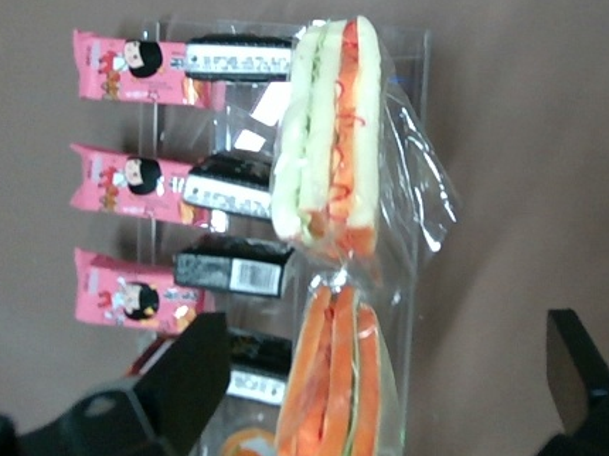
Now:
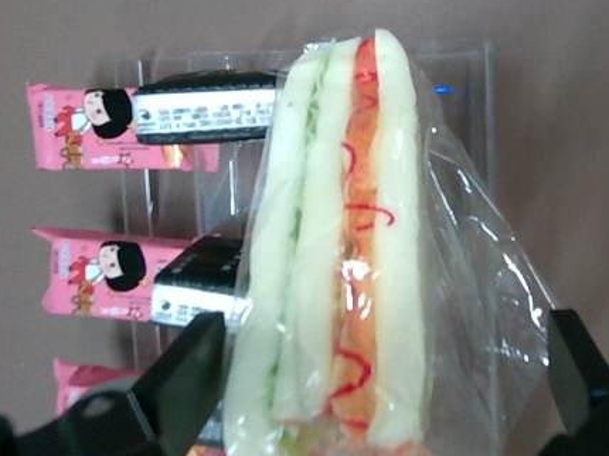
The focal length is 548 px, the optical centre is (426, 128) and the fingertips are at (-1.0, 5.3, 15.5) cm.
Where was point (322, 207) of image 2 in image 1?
[322, 115]
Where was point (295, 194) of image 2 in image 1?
[306, 107]
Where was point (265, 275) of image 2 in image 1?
[291, 147]
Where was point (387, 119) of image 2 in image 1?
[363, 70]
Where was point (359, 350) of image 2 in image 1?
[344, 182]
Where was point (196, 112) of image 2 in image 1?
[229, 60]
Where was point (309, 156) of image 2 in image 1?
[314, 87]
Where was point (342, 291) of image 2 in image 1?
[334, 159]
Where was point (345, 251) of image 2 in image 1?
[336, 138]
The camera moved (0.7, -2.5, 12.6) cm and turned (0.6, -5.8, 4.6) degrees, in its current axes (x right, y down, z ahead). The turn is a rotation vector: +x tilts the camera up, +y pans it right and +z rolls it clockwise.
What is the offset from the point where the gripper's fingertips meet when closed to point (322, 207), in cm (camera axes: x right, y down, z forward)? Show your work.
In image 1: (322, 115)
Lens distortion: small
Without the rotation = (322, 115) rotated by (-0.6, 5.8, -4.6) degrees = (378, 127)
Shift in y = 127 - 207 = -80 px
Pixels from centre = 127 - 128 = -1 px
Depth = (focal length · move down - pixels from centre · move ahead) / shift = (548 · (-2.5) - (-1) · 12.6) / (-80) = (-1370 - (-12.6)) / (-80) = -1357.4 / (-80) = 17.0 cm
Right of the camera = (x - centre x) · depth / focal length = (322 - 426) · 17.0 / 548 = -3.2 cm
Down from the camera = (y - centre y) · depth / focal length = (207 - 128) · 17.0 / 548 = 2.5 cm
Offset = (right, down, depth) - fingertips = (-3.2, 2.5, 17.0) - (-1.0, 5.3, 15.5) = (-2.2, -2.8, 1.5) cm
If I closed now, would that point be between the fingertips? no
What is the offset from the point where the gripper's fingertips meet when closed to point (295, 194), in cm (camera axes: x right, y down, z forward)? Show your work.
In image 1: (306, 107)
Lens distortion: small
Without the rotation = (306, 107) rotated by (-0.6, 5.8, -4.6) degrees = (362, 120)
Shift in y = 120 - 194 = -74 px
Pixels from centre = 120 - 128 = -8 px
Depth = (focal length · move down - pixels from centre · move ahead) / shift = (548 · (-2.5) - (-8) · 12.6) / (-74) = (-1370 - (-100.8)) / (-74) = -1269.2 / (-74) = 17.2 cm
Right of the camera = (x - centre x) · depth / focal length = (295 - 426) · 17.2 / 548 = -4.1 cm
Down from the camera = (y - centre y) · depth / focal length = (194 - 128) · 17.2 / 548 = 2.1 cm
Offset = (right, down, depth) - fingertips = (-4.1, 2.1, 17.2) - (-1.0, 5.3, 15.5) = (-3.1, -3.2, 1.7) cm
If I closed now, would that point be between the fingertips? no
